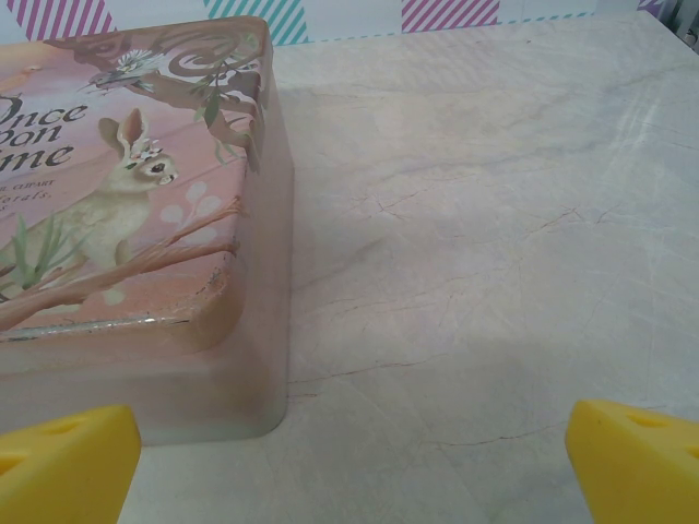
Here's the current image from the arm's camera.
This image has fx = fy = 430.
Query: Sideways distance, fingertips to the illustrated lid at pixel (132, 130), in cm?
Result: left by 7.7 centimetres
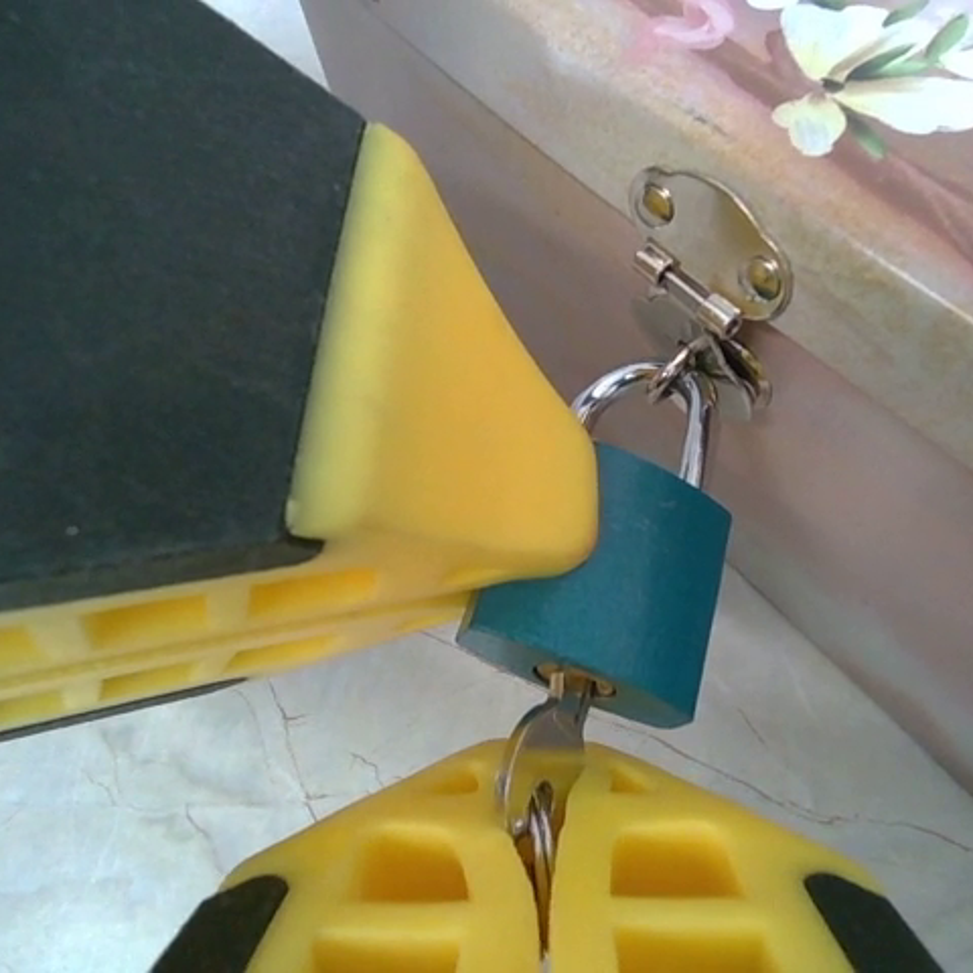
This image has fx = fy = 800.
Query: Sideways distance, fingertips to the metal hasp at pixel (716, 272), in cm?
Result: right by 2.0 centimetres
